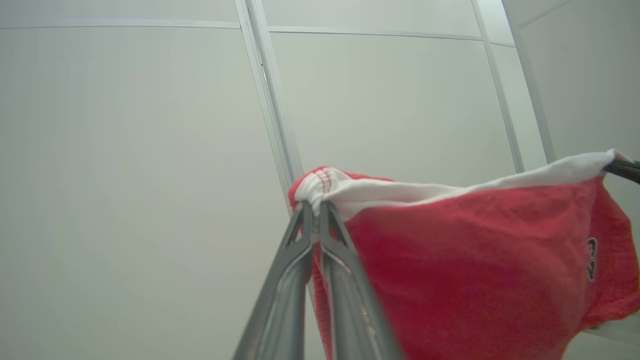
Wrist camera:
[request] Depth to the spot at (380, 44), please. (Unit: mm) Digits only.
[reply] 857
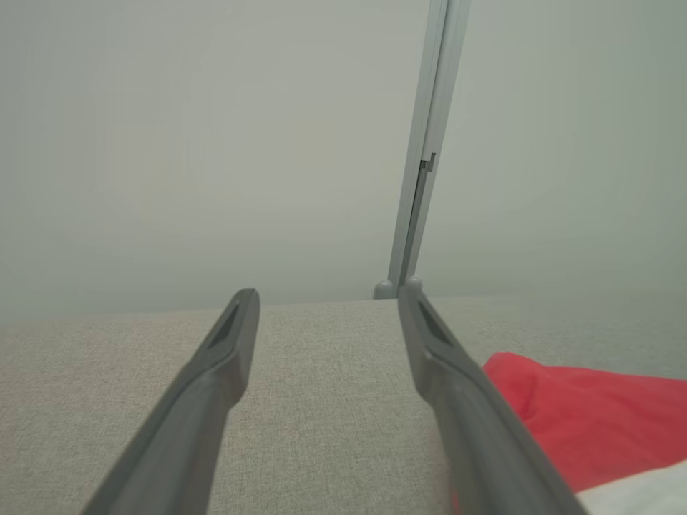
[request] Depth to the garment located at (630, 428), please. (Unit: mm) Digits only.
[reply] 193
